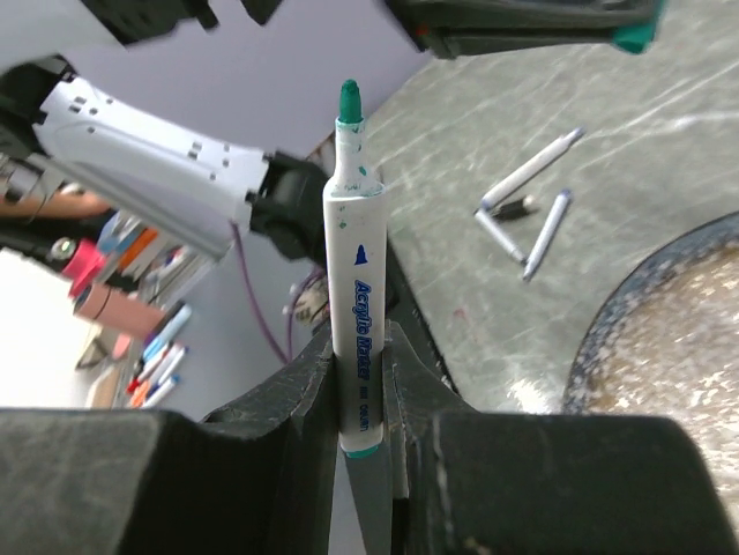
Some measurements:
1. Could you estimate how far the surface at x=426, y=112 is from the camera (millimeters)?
~600 mm
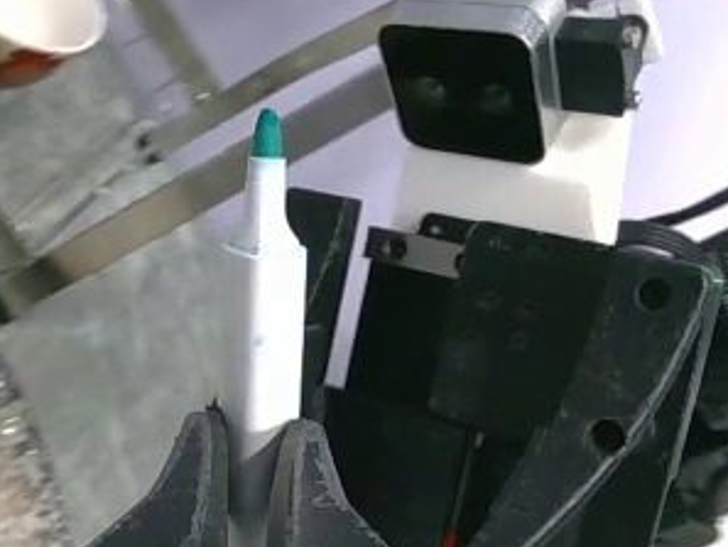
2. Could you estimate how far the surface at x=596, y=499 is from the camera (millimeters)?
~211 mm
